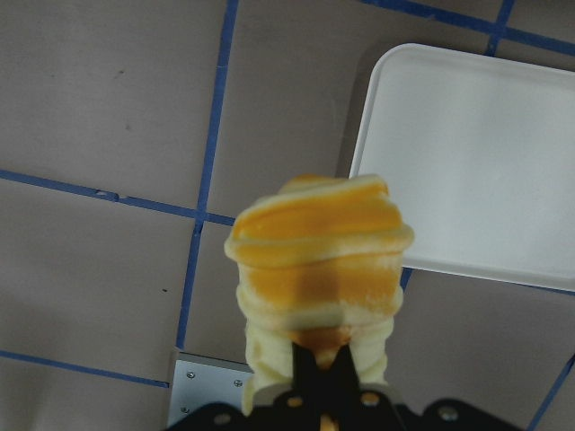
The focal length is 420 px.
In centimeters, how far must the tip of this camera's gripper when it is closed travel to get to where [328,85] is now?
29.6

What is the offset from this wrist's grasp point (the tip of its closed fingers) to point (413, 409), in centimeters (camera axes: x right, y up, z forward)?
(15.1, -19.7, 38.6)

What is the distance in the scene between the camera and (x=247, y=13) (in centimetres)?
37.2

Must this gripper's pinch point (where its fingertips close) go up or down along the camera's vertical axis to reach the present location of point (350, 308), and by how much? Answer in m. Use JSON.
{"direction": "up", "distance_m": 0.025}

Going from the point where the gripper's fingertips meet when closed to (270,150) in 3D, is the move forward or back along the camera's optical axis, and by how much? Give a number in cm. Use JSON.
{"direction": "forward", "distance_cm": 25.9}

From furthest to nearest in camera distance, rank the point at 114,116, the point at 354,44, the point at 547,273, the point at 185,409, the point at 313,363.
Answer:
the point at 185,409, the point at 547,273, the point at 114,116, the point at 354,44, the point at 313,363

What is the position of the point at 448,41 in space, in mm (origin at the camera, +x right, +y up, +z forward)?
(144, 158, 378)

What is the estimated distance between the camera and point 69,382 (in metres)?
0.540

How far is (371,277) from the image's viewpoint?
14.6 centimetres

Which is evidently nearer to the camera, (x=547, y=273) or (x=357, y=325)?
(x=357, y=325)

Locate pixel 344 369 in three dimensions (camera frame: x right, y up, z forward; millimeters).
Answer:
(18, -49, 134)

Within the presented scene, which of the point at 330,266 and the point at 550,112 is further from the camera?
the point at 550,112

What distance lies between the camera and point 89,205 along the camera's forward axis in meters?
0.445

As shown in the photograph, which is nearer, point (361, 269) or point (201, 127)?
point (361, 269)

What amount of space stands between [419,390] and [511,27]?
42.6 cm

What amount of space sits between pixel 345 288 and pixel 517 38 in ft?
1.149

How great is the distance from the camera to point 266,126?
0.410 metres

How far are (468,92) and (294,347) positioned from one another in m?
0.336

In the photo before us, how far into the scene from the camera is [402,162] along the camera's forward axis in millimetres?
420

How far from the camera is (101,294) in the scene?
488mm

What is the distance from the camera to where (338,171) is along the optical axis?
1.399 ft

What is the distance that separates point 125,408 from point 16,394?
145 mm

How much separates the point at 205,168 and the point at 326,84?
0.146 m

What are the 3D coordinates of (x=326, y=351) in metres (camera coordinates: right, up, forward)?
(0.013, -0.047, 0.146)

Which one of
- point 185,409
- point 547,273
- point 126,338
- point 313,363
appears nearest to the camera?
point 313,363

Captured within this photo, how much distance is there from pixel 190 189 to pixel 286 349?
1.032ft

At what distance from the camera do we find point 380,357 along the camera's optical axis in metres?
0.158
